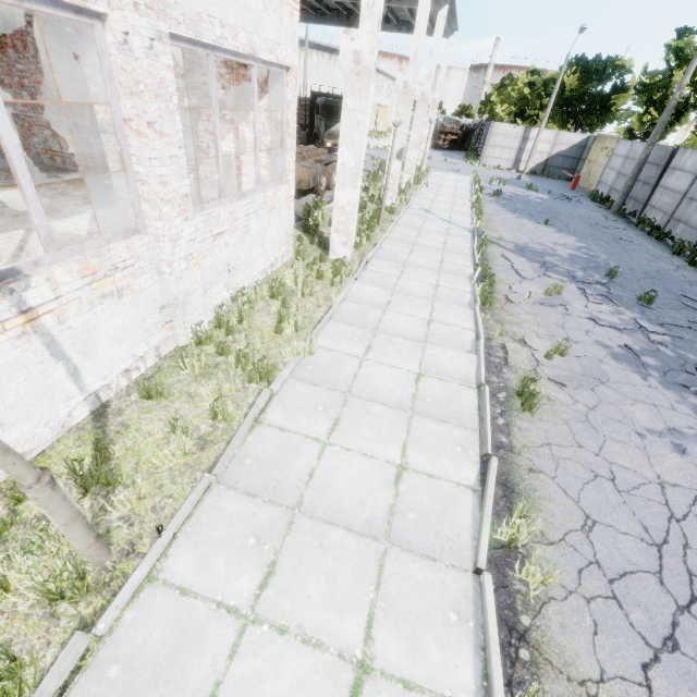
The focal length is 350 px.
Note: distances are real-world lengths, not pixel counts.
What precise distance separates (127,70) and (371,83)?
5.57 m

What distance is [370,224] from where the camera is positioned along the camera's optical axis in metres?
12.5

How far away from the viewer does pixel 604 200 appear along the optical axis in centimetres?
2273

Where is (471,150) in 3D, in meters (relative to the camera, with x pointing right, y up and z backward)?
(15.14, 24.42, -43.06)

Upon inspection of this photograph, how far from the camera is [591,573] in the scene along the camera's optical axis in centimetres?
360

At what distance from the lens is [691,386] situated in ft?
21.6

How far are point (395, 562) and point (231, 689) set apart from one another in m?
1.65

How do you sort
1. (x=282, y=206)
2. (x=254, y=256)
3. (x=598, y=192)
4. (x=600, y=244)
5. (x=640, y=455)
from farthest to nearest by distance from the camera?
(x=598, y=192) → (x=600, y=244) → (x=282, y=206) → (x=254, y=256) → (x=640, y=455)

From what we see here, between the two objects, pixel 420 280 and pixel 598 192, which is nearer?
pixel 420 280

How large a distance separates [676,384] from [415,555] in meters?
6.55

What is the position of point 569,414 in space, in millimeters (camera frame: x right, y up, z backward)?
(3542, -1058, -5598)

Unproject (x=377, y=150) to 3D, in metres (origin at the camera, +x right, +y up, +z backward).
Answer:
(2.91, 19.92, -35.12)

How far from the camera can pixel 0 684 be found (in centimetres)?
249

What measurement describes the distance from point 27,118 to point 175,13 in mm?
8638

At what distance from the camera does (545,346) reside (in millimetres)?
7227

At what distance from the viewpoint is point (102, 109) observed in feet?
13.3

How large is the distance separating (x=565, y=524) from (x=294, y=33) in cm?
946

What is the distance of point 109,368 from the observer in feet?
15.2

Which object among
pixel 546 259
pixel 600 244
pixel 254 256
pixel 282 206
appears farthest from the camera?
pixel 600 244

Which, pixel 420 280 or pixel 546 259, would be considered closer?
pixel 420 280

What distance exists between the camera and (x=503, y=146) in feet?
110

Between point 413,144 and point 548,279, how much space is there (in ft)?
41.7

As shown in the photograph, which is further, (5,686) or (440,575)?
(440,575)
